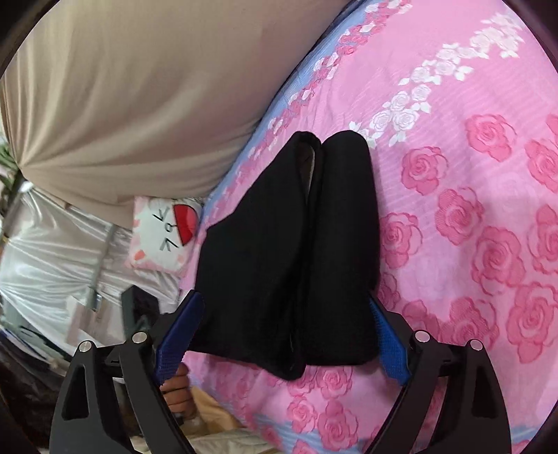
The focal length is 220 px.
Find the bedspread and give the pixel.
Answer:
(471,210)

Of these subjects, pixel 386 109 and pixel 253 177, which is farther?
pixel 253 177

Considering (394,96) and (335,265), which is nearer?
(335,265)

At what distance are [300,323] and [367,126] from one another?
0.572 feet

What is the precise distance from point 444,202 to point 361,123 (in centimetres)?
12.1

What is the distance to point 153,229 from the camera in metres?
0.84

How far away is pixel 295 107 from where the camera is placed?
368 millimetres

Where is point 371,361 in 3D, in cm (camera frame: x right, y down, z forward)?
(5.3, 7.3, 10.1)

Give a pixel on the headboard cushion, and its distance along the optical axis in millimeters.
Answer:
(140, 87), 339 millimeters

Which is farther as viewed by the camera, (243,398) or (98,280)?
(98,280)

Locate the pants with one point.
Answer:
[289, 244]

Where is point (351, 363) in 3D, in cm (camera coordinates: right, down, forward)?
(4.0, 7.0, 10.0)

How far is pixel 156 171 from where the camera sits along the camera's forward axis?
679mm

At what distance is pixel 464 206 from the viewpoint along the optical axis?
0.271 ft

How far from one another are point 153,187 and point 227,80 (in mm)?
573

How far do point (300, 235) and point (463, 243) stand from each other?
99 millimetres

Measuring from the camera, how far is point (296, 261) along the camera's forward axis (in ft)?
0.45

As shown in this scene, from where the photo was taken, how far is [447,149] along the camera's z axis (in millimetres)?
96

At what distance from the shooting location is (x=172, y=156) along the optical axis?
618mm

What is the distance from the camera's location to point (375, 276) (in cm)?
11.6
